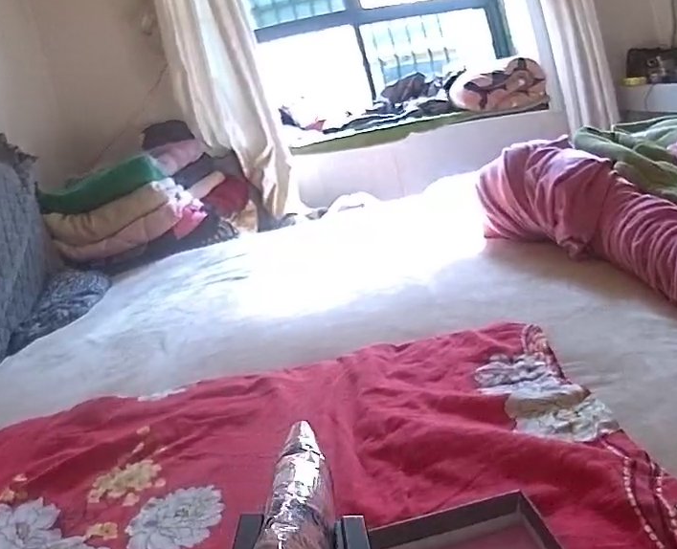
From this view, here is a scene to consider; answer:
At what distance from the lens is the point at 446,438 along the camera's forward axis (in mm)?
521

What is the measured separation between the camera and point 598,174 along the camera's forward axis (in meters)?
0.973

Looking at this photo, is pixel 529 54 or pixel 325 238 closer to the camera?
pixel 325 238

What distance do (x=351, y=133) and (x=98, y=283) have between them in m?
1.712

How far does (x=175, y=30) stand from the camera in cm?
263.1

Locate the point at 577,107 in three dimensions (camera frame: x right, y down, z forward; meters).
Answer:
(1.241, -0.911, 2.846)

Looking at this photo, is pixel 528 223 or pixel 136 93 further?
pixel 136 93

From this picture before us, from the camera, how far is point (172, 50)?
2.665 metres

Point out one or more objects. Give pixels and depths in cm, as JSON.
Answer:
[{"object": "pink wrapped towel pack", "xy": [299, 546], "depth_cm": 9.4}]

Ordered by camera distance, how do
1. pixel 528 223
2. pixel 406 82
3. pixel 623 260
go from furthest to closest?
pixel 406 82, pixel 528 223, pixel 623 260

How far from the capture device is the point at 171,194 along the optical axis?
2083mm

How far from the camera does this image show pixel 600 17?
2.889 metres

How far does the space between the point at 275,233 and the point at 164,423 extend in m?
1.192

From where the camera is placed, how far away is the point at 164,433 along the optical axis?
68.3 cm

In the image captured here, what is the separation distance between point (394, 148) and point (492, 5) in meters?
1.461

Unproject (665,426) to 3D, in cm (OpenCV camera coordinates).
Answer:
(31.0, 12.9, 48.3)

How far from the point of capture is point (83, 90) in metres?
2.796

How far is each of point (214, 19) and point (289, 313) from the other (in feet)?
6.998
